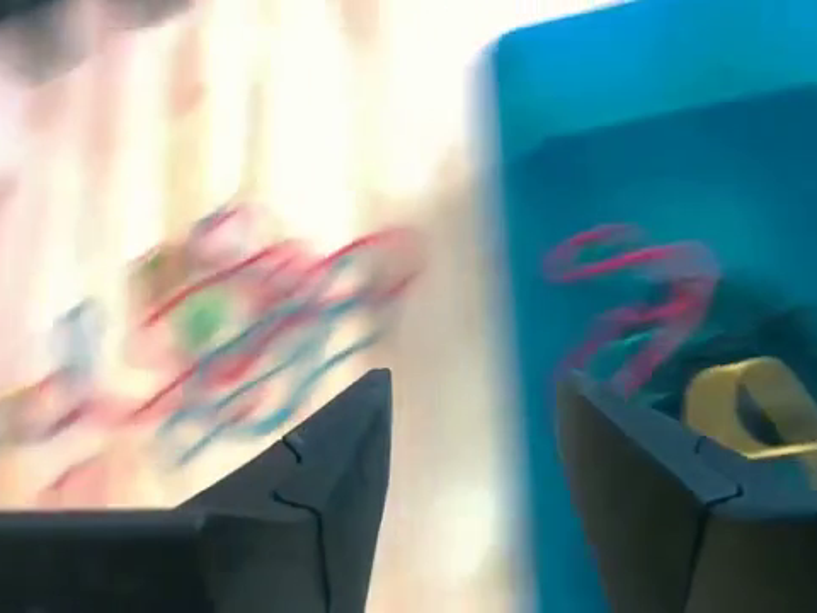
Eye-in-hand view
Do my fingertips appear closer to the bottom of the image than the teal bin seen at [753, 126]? Yes
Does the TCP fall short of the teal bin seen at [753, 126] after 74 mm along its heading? Yes
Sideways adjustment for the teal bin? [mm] Right: 146 mm
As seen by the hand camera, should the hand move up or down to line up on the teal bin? Up
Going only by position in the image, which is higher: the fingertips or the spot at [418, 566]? The fingertips
